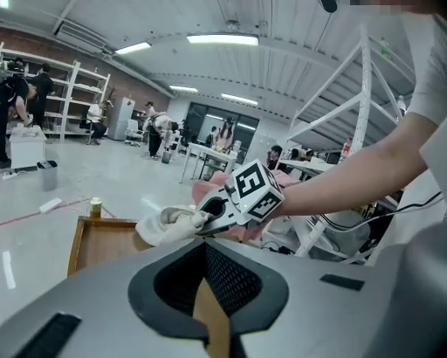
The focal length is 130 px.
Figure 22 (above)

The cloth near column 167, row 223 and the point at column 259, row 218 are 0.2 metres apart.
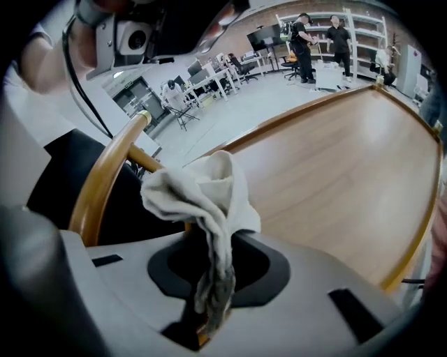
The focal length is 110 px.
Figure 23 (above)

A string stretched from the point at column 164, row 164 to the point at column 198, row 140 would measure 0.9 metres.
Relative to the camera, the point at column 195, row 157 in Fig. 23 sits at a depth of 1.6 metres.
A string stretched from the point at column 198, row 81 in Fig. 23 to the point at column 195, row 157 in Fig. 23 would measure 2.5 metres.
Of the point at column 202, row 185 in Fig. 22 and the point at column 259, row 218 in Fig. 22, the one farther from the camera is the point at column 202, row 185 in Fig. 22.
